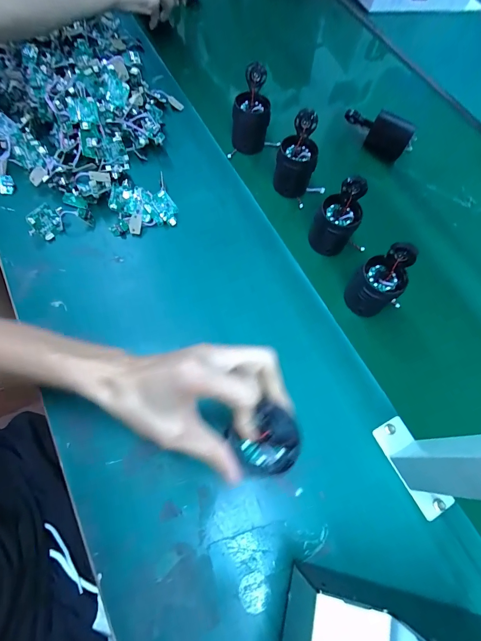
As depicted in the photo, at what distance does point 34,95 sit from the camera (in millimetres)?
434

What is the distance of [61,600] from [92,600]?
0.04 metres

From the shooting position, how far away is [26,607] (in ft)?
1.18

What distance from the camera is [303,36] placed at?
0.96 meters

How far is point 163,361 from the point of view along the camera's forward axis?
0.770 feet

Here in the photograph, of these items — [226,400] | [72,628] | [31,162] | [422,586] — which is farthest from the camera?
[31,162]

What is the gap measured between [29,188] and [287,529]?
0.53 metres

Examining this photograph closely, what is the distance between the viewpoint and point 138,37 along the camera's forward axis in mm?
619

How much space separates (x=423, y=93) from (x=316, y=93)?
33.7cm

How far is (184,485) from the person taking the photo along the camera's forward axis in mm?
328

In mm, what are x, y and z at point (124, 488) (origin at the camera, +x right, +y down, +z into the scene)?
(-117, 170, 325)

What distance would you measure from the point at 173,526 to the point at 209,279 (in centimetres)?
29.4

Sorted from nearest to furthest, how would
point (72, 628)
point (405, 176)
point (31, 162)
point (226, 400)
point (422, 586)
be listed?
point (226, 400)
point (422, 586)
point (72, 628)
point (31, 162)
point (405, 176)

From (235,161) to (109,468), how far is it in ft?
1.55

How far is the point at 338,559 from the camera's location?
309 mm

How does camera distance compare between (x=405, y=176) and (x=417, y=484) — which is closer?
(x=417, y=484)

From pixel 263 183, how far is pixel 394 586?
520mm

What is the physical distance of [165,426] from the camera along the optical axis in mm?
223

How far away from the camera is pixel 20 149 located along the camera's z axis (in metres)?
0.45

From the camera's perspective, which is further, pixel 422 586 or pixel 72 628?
pixel 72 628

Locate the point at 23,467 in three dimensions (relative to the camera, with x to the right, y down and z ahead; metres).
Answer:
(-0.272, 0.184, 0.403)

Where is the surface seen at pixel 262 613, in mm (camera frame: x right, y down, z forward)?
(20, 262, 287)
